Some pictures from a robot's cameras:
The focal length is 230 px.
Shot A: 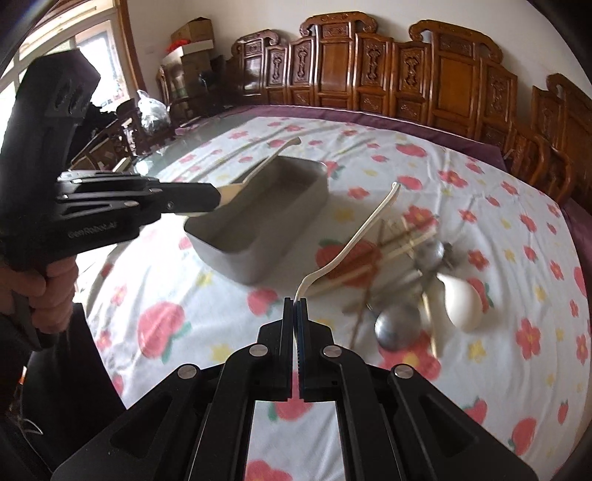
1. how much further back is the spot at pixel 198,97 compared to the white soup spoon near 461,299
by 1.212 meters
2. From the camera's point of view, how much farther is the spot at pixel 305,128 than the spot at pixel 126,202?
The spot at pixel 305,128 sits 0.515 meters further back.
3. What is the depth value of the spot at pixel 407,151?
Roughly 0.455 meters.
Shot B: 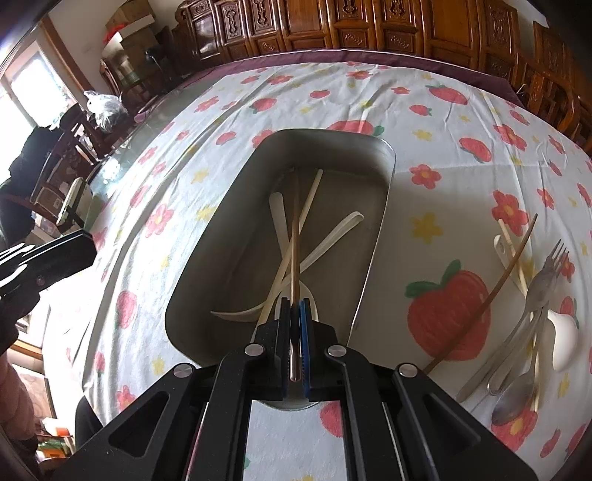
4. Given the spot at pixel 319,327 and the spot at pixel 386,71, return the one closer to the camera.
The spot at pixel 319,327 is nearer the lens.
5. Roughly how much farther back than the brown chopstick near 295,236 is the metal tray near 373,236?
Roughly 0.025 meters farther from the camera.
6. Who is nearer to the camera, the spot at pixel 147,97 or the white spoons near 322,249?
The white spoons near 322,249 is nearer.
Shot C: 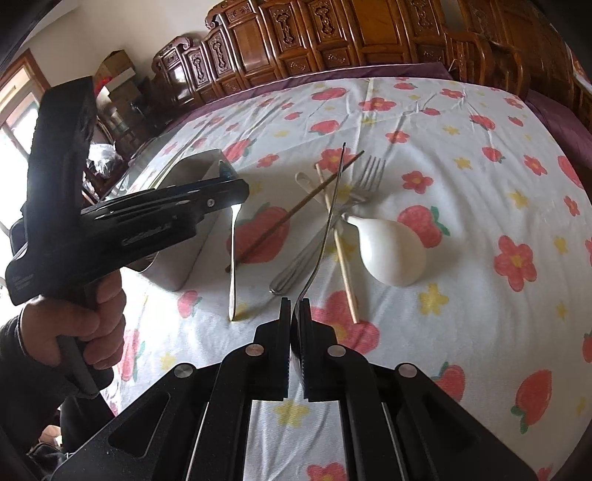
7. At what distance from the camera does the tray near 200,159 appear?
The depth is 0.330 meters.
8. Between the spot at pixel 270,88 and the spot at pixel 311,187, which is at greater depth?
Probably the spot at pixel 270,88.
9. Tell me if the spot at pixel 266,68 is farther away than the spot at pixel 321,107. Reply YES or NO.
YES
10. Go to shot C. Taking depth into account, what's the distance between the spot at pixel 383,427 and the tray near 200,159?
Just about 0.389 meters.
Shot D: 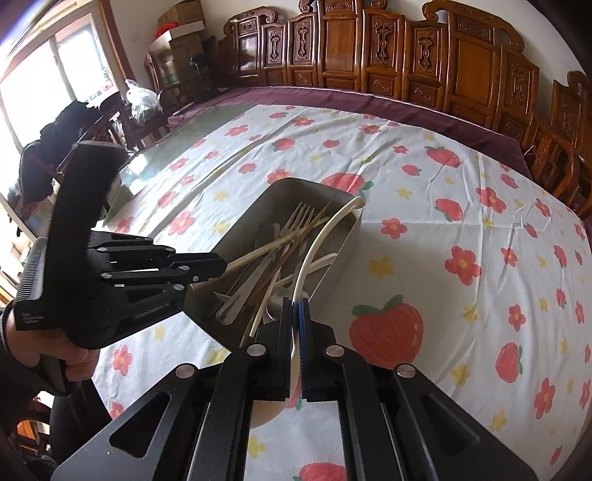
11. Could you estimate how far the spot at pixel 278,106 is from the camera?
Looks like 0.616 meters.
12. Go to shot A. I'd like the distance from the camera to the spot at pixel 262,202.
0.365 meters, roughly.
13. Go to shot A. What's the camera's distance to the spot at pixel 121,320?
Looks like 0.240 meters.
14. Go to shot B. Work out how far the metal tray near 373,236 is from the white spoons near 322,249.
It comes to 0.046 meters.
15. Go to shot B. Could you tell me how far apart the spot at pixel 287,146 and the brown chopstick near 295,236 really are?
Roughly 0.104 meters.
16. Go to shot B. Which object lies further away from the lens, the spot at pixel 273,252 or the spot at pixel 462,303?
Farther: the spot at pixel 273,252
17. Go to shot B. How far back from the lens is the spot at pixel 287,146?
I'd estimate 0.208 meters.
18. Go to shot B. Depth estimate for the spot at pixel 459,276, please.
That's 0.152 meters.
